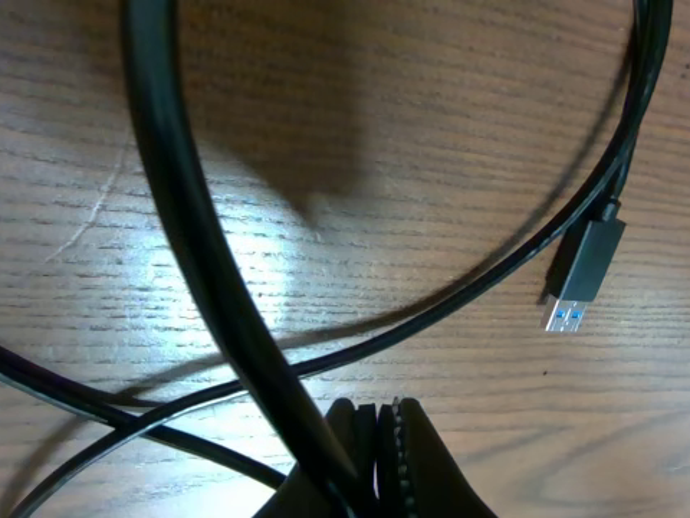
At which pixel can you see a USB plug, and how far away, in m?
[580, 274], 0.141 m
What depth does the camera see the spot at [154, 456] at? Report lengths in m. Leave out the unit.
0.146
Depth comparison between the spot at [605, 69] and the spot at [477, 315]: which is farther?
spot at [477, 315]
